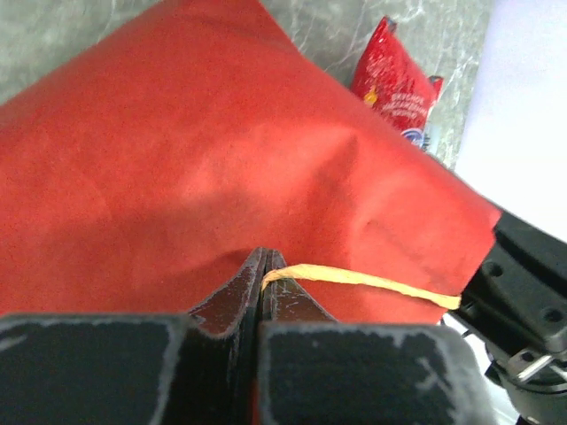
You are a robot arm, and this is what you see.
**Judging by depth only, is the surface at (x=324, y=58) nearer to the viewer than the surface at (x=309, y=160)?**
No.

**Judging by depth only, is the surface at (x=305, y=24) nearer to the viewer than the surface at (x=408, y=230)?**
No.

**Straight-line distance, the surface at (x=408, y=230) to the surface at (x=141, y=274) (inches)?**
~4.7 inches.

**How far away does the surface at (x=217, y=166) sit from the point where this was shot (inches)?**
~6.5 inches.

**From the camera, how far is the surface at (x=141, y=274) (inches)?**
~5.8 inches.

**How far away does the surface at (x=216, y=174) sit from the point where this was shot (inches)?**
~6.4 inches.

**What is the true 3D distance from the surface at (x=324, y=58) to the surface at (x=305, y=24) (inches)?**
~2.0 inches.

